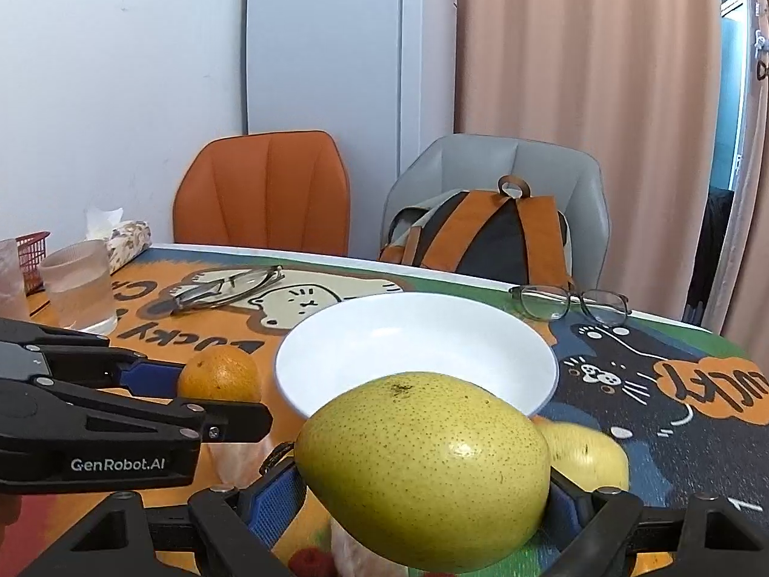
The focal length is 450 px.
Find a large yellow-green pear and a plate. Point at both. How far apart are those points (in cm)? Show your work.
Large yellow-green pear: pixel (423, 469), depth ≈ 10.2 cm
Plate: pixel (414, 345), depth ≈ 39.0 cm
Gap in the image plane ≈ 3.6 cm
Depth gap = 39.0 - 10.2 = 28.8 cm
Total distance = √(gap in the image plane² + depth gap²) = √(3.6² + 28.8²) = 29.0 cm
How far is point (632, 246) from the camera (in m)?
1.406
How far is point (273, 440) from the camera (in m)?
0.299
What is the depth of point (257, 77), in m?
1.068
